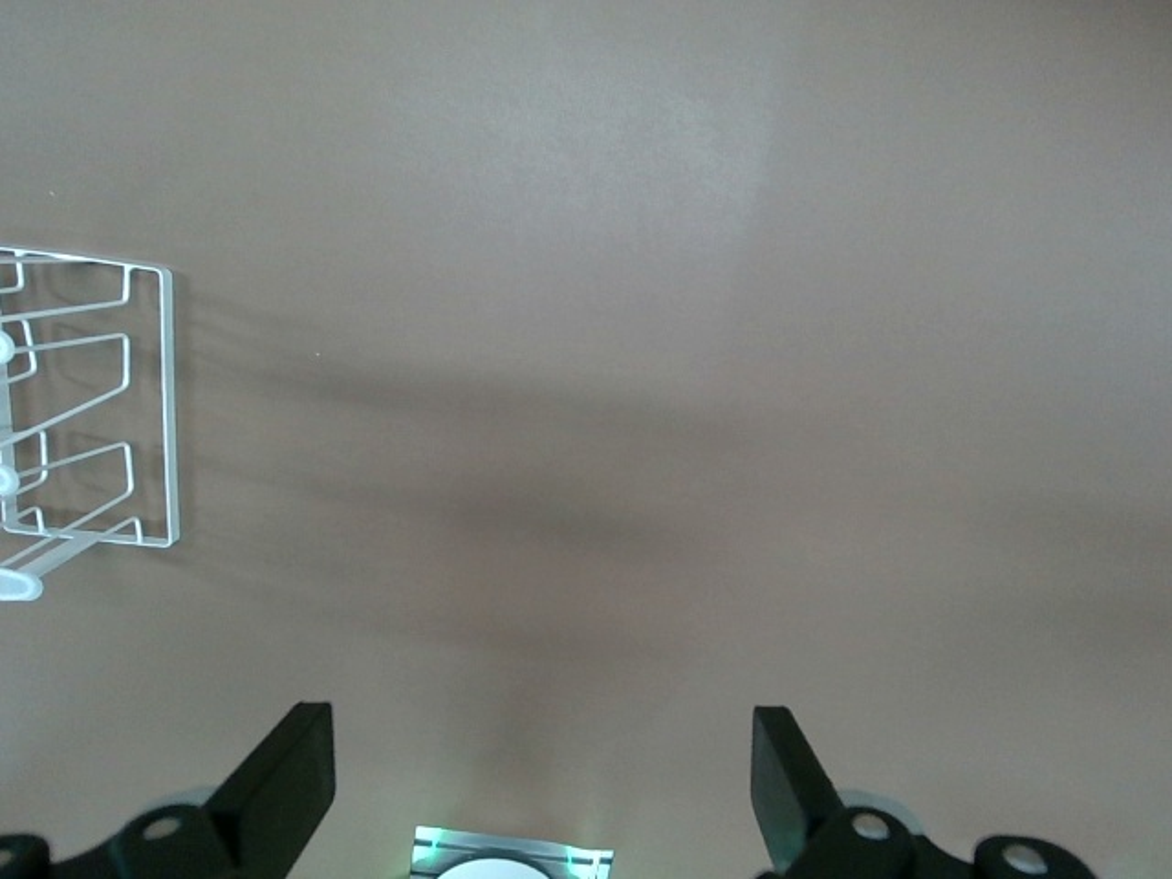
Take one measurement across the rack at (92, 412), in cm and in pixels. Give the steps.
Physical size ≈ 23.2 cm
Opposite edges: (90, 257), (90, 546)
Size in the image = 546 - 257 = 289 px
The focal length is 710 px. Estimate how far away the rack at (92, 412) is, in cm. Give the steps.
Distance from the camera = focal length × physical size / size in the image = 710 × 23.2 / 289 = 57.0 cm
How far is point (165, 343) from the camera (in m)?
0.551
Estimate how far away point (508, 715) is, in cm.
65.5
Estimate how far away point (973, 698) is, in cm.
66.2
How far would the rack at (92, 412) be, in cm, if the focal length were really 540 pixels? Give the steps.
Distance from the camera = focal length × physical size / size in the image = 540 × 23.2 / 289 = 43.3 cm
